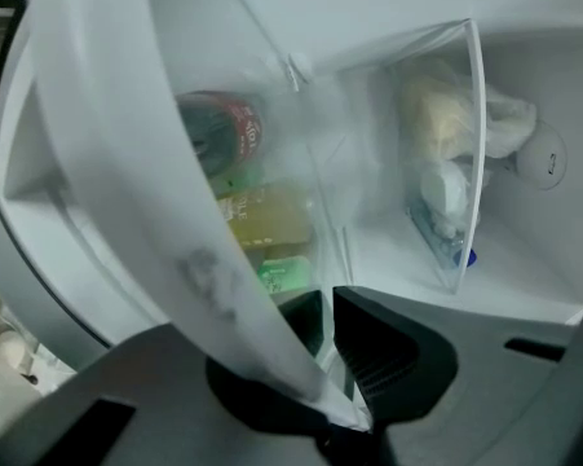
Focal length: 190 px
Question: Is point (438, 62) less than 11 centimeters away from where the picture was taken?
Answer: Nope.

